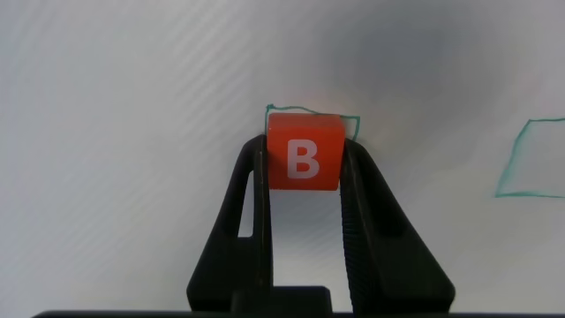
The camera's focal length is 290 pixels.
The z-distance from the camera to the spot at column 527, row 244 is 0.15 m.
The spot at column 17, row 99 is at a depth of 0.12 m.
Along the camera's viewing axis, the spot at column 94, row 101 is 0.12 m out.
Measured point to point, the spot at column 327, row 230 and the spot at column 64, row 109 are 0.14 m apart.
The straight-line distance between the spot at column 527, row 244 and the spot at column 485, row 34 is 0.12 m.
